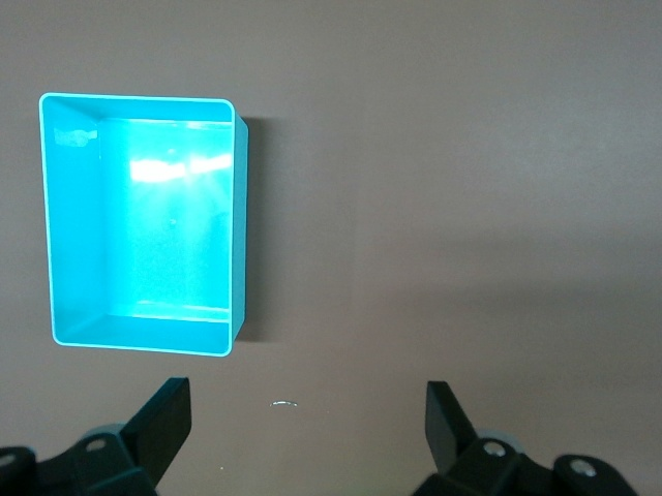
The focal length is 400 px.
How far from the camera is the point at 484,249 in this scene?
58.5cm

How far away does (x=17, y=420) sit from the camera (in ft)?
2.160

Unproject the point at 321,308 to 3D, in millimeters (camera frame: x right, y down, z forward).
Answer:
(-20, 85, 609)

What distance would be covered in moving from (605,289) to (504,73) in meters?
0.347

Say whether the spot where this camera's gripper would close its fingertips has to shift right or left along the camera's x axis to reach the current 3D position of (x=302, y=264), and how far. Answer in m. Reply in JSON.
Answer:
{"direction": "left", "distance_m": 0.037}

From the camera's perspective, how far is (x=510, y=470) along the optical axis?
9.8 cm

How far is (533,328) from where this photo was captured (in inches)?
23.61

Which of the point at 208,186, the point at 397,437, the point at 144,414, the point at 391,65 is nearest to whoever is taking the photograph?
the point at 144,414

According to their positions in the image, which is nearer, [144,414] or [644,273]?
[144,414]

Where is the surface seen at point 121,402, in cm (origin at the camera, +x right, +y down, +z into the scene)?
(-34.6, 24.4, 64.7)

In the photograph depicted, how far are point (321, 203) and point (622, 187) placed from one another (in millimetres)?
429

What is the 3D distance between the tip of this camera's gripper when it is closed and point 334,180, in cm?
44.7

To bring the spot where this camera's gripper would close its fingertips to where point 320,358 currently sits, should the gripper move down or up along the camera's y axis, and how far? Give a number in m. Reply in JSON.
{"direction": "down", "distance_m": 0.101}

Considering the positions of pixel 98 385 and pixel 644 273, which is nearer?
pixel 644 273

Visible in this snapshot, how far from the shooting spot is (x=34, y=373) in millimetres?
645

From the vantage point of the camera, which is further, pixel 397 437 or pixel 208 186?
pixel 397 437

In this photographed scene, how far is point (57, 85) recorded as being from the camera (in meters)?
0.575

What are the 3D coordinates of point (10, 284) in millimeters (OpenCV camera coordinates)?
(-508, 51, 624)

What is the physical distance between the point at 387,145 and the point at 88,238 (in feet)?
1.487

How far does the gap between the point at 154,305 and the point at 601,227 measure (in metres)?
0.677

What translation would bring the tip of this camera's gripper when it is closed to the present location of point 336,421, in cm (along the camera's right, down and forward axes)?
(1.4, 20.6, 47.2)

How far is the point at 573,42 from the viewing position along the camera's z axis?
0.538 meters

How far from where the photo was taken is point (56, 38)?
0.565 metres

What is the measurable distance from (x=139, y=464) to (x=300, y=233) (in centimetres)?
48.7

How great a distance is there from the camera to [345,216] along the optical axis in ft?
1.925

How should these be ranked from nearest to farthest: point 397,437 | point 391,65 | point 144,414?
point 144,414 → point 391,65 → point 397,437

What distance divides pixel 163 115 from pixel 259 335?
345 mm
